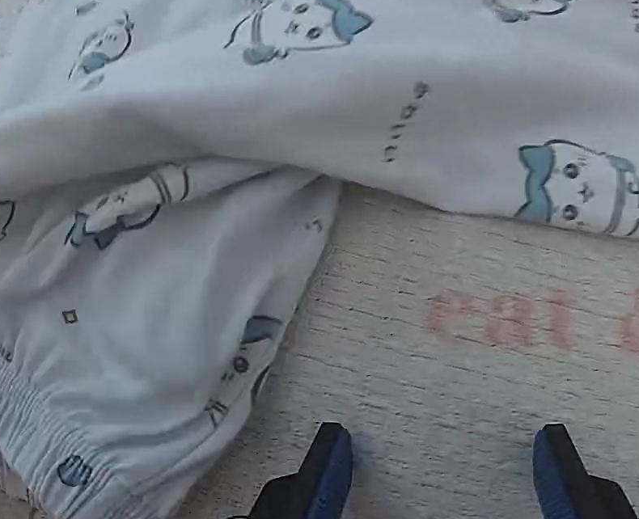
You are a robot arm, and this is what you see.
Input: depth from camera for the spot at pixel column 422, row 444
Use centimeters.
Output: around 10.6 cm
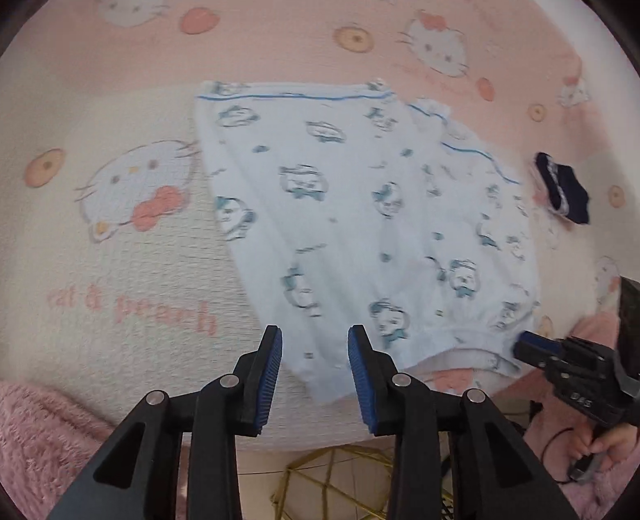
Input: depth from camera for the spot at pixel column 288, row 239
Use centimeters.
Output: around 17.2 cm
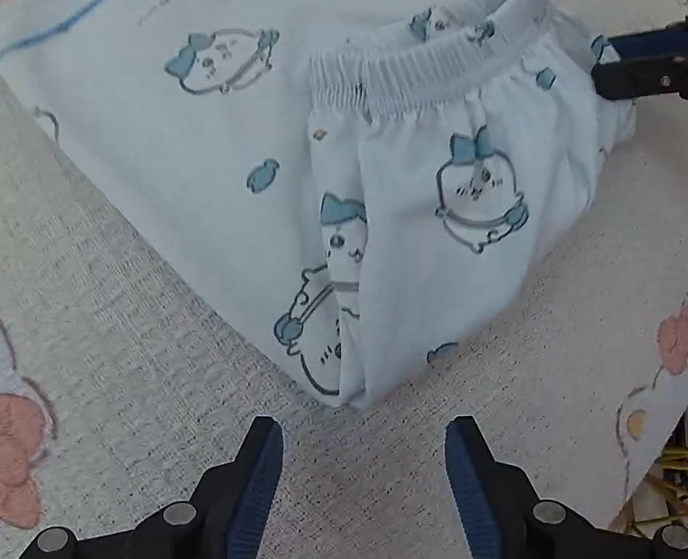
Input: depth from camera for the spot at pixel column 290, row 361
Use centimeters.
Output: around 13.2 cm
